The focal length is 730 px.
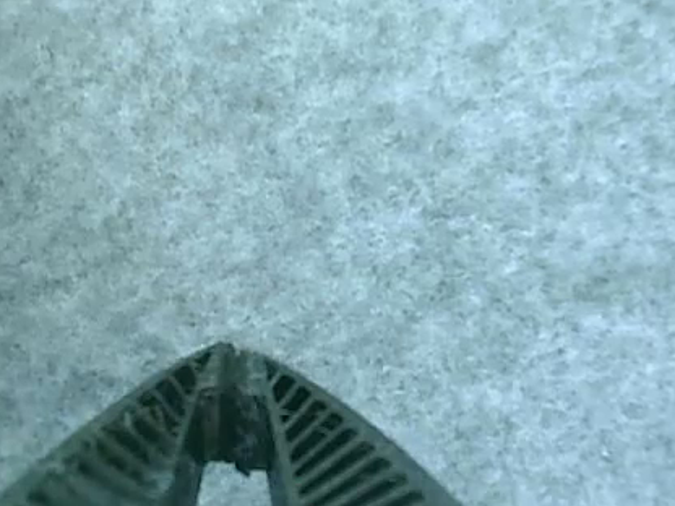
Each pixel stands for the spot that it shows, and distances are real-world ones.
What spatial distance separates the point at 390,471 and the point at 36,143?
0.355 ft

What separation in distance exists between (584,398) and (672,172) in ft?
0.157

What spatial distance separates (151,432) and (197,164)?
68mm

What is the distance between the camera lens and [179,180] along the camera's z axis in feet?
0.503

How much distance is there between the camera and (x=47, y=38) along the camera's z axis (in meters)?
0.162

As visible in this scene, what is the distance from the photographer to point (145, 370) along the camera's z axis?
0.146m

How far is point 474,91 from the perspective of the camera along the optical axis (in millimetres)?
154

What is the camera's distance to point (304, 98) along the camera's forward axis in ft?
0.510

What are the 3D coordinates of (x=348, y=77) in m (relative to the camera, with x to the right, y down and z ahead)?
(0.002, -0.038, 0.156)

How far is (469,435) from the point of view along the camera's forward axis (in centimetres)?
14.1

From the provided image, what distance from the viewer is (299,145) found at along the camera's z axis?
0.504ft

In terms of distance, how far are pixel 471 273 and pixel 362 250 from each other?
0.022 metres

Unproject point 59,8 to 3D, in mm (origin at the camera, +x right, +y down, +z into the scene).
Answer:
(-64, -56, 163)

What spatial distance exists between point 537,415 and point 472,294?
0.083ft

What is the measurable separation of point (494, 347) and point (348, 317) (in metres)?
0.028

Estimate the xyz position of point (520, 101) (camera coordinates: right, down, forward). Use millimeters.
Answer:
(37, -31, 153)

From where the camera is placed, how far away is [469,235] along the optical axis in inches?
5.83

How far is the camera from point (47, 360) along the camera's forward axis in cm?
14.7
